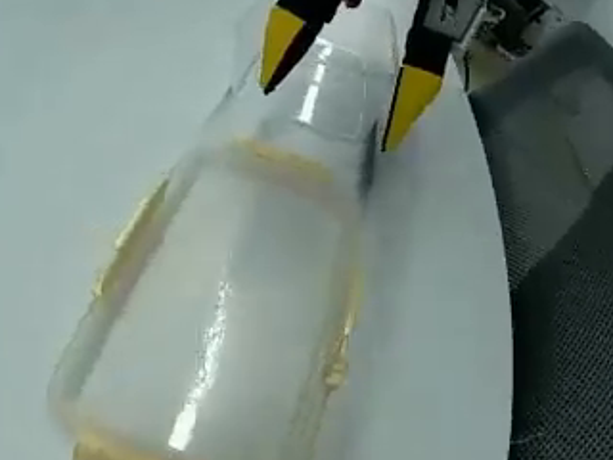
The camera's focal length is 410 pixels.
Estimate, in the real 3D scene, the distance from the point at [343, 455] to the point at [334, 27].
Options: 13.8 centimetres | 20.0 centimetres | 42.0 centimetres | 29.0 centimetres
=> 42.0 centimetres
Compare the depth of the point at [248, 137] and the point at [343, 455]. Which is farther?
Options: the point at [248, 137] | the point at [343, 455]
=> the point at [248, 137]
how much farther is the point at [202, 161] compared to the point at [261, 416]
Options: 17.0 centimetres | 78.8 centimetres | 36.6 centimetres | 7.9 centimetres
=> 7.9 centimetres
